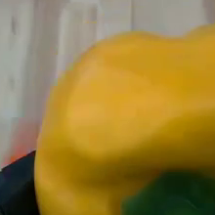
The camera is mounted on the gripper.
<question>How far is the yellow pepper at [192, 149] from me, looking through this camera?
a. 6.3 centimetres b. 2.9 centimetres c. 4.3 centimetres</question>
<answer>a</answer>
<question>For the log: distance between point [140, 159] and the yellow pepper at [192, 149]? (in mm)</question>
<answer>11 millimetres.</answer>
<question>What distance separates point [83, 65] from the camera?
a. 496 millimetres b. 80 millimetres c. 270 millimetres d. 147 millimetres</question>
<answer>b</answer>
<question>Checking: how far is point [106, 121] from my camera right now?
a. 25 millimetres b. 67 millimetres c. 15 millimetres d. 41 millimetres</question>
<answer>b</answer>
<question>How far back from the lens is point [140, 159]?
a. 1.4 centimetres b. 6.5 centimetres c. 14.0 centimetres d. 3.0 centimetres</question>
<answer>b</answer>
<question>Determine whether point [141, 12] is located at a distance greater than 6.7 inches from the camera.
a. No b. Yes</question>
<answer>b</answer>
